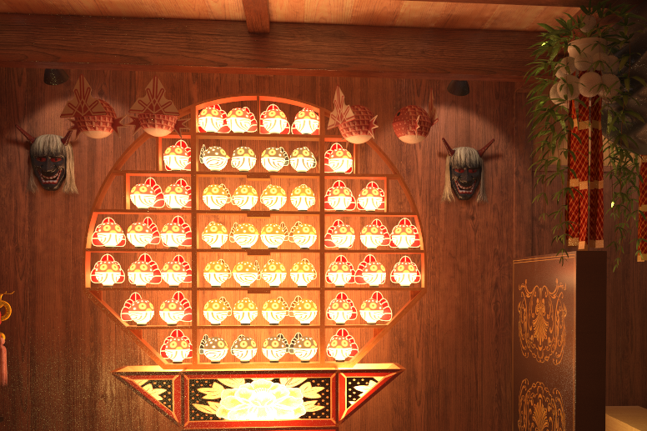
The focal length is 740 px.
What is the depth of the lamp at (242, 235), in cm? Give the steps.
Opposite edges: (229, 235), (258, 235)
True span ≈ 16.9 cm
Span in pixels = 258 − 229 = 29 px
Distance from the camera = focal length × true span ÷ span in pixels = 740 × 16.9 ÷ 29 = 431.2 cm
